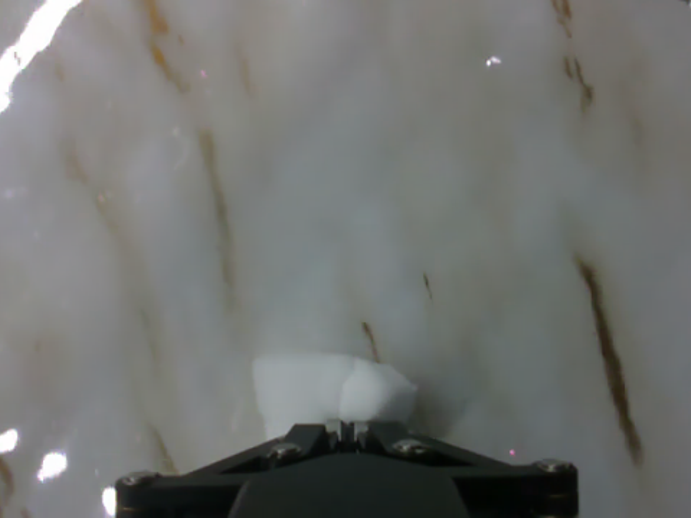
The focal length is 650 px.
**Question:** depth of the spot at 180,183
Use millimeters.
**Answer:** The spot at 180,183 sits about 301 mm away.

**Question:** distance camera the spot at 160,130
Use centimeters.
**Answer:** About 30.3 cm.

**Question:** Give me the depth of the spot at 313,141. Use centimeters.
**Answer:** 29.6 cm or so.

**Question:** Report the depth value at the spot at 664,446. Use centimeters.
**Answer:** Its depth is about 27.6 cm.

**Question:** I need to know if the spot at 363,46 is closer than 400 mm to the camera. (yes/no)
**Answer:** Yes.

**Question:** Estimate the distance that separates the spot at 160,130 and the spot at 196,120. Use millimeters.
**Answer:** Close to 18 mm.

